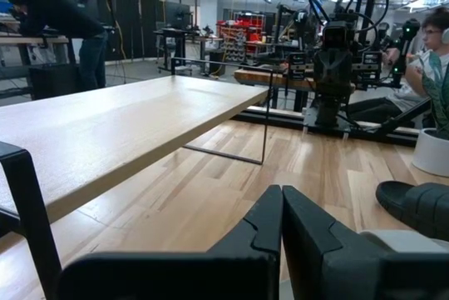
- the wide strap at (441, 203) from fingertips, gripper axes: 23.2 centimetres right / 13.2 centimetres down / 21.9 centimetres forward
